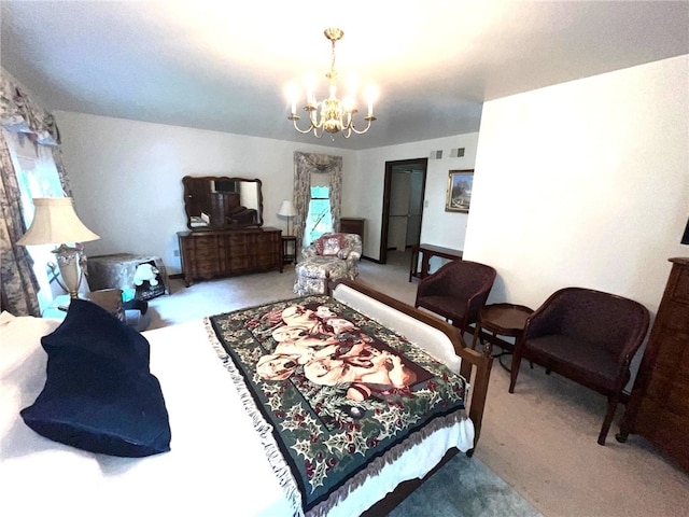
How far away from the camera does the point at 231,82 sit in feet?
7.89

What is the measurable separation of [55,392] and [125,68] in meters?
2.45

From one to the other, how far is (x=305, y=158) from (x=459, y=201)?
2937 mm

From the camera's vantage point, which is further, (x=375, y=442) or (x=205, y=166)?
(x=205, y=166)

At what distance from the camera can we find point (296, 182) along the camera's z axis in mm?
5492

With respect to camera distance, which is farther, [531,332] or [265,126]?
[265,126]

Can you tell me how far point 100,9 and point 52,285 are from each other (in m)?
2.59

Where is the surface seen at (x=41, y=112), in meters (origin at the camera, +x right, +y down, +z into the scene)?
(-2.74, -1.32, 2.54)

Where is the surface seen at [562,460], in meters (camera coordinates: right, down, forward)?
(1.28, 1.19, 1.66)

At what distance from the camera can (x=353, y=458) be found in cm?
103

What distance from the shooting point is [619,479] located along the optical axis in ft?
5.06

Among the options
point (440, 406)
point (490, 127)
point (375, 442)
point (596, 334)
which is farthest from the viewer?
point (490, 127)

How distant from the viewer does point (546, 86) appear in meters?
2.36

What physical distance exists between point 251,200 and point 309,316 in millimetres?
3721

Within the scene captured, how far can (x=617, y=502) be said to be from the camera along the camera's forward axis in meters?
1.43

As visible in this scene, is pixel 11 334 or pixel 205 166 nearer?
pixel 11 334

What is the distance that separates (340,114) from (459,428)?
1.93 metres

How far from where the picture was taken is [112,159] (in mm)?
3979

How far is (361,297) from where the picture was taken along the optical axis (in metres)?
2.22

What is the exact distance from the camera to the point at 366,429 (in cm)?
108

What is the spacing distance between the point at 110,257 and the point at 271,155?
9.69 feet

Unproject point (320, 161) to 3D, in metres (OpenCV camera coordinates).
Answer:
(-0.48, -1.93, 5.59)

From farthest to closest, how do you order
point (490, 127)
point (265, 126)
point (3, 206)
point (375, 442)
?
point (265, 126) → point (490, 127) → point (3, 206) → point (375, 442)
